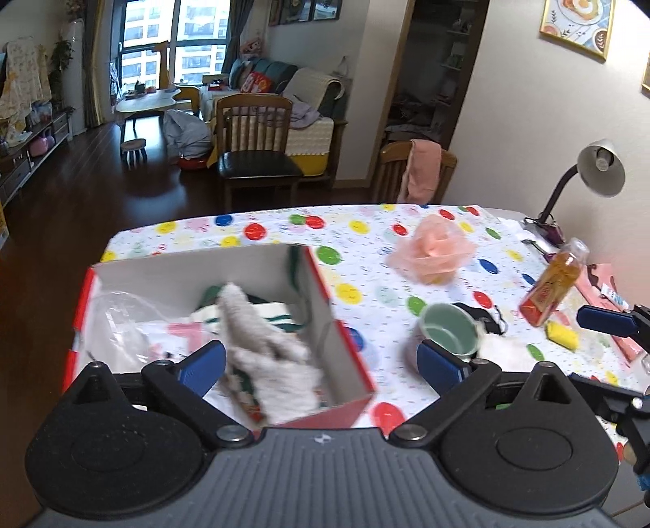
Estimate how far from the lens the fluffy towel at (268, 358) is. Approximately 261 mm.
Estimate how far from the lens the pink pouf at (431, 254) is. Approximately 491 mm.
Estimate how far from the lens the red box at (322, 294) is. Approximately 323 mm.
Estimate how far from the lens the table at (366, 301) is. Approximately 462 mm.
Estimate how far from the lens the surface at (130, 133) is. Approximately 2658 mm.
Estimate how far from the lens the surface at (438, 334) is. Approximately 400 mm.
